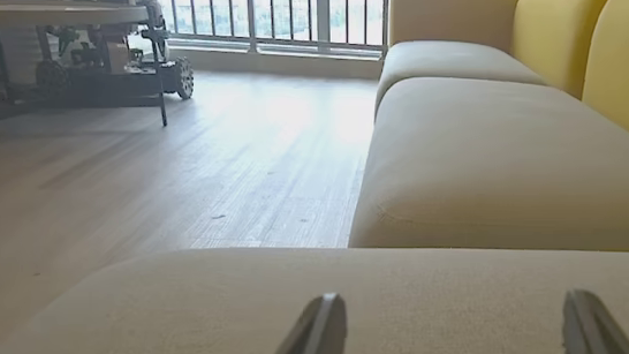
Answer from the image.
If I'm looking through this camera, how far away is the point at 62,220? Use centimetres. Digits only.
165

Could you check which is nearer to the camera, the point at 505,137 or the point at 296,273?
point at 296,273

What's the distance from my viewpoint to the point at 348,67? Use centimetres. Digits only.
362

Verify: the point at 539,324 has smaller depth from the camera than the point at 530,12.
yes

Find the distance between the point at 182,143 and the camera. Use centimetres. Digits only.
231

Can you estimate how far the point at 348,67 is from the point at 539,324? Use centimetres. Digits only.
334

Any idea how far the point at 62,220 is from the point at 505,137? Use centimetres. Digits only.
122

